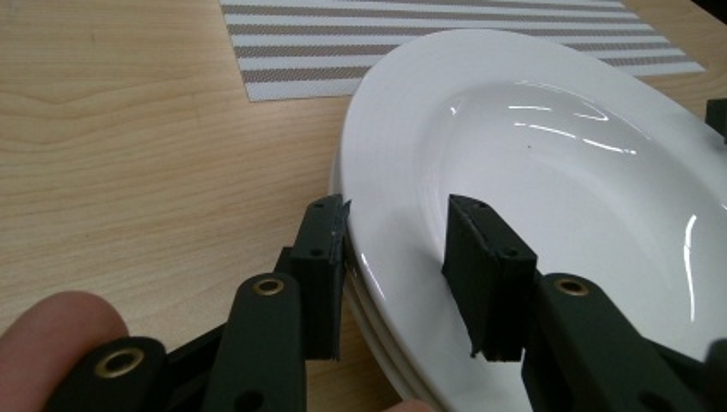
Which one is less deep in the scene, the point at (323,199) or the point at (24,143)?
the point at (323,199)

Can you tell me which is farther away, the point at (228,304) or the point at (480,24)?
the point at (480,24)

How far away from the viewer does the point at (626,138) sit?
19.0 cm

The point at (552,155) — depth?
19.2 cm

